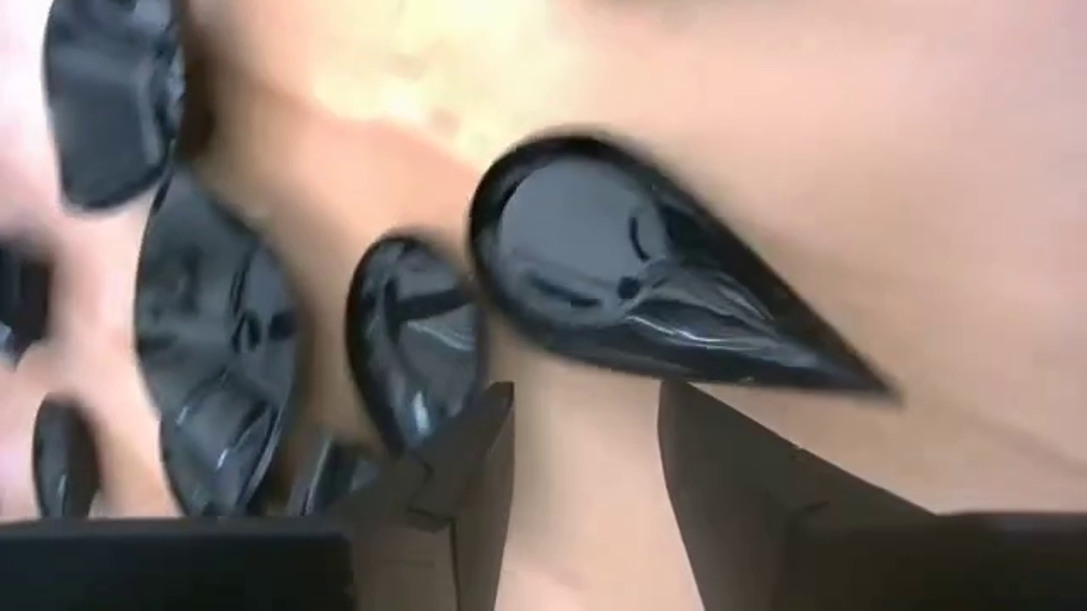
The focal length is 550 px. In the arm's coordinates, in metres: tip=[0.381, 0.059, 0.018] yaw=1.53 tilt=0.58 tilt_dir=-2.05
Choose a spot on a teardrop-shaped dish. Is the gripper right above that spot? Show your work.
Teardrop-shaped dish: pixel (654, 279)
Going straight down, the gripper lands at: (628, 382)
Gap right in the image ≈ 0.007 m
Gap up in the image ≈ 0.024 m
Image right, in the arm's axes = (cos(yaw), sin(yaw)) = (cos(1.53), sin(1.53)) = (0.041, 0.999)
Image up, in the arm's axes = (-sin(yaw), cos(yaw)) = (-0.999, 0.041)
Move = gap right * image right + gap up * image up = 0.007 * (0.041, 0.999) + 0.024 * (-0.999, 0.041) = (-0.024, 0.008) m
Target = tip + move = (0.381, 0.059) + (-0.024, 0.008) = (0.357, 0.067) m
Length of the move = sqrt((-0.024)^2 + 0.008^2) = 0.025 m
Lined up (within 0.02 m)? 0.025 >= 0.02, so no
